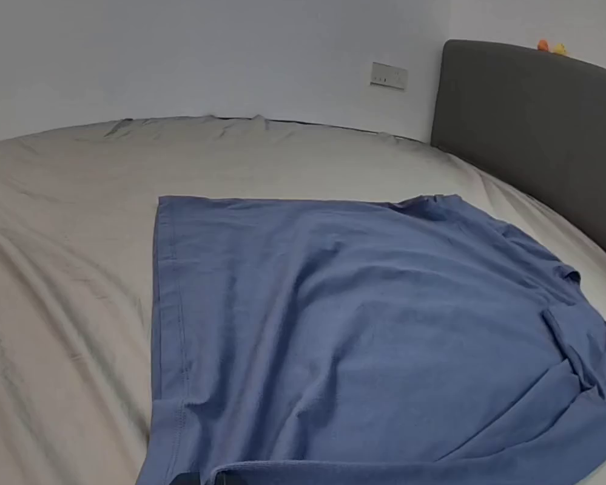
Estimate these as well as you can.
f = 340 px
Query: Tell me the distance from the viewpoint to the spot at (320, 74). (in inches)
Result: roughly 52.3 inches
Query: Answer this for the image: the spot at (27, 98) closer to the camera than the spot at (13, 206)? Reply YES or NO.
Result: NO
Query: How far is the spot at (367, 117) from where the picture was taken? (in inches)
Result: roughly 57.9 inches
